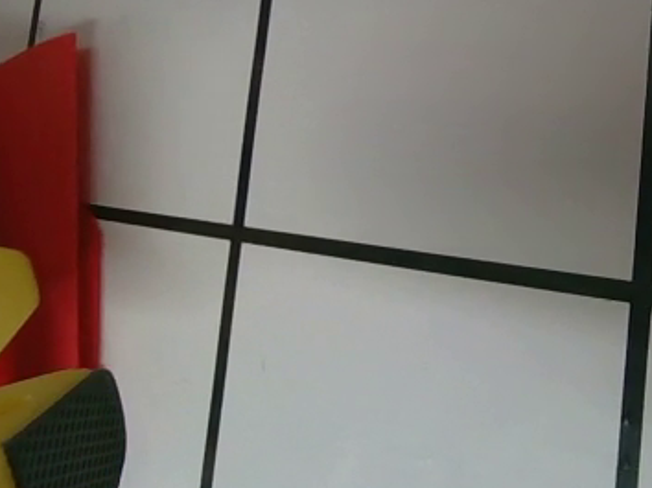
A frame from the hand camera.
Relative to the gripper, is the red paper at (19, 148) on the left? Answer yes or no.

yes

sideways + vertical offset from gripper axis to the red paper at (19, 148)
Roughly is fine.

It's 13 centimeters to the left and 3 centimeters down in the gripper's frame.

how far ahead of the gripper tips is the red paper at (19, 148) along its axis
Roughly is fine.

Estimated 13 centimeters.

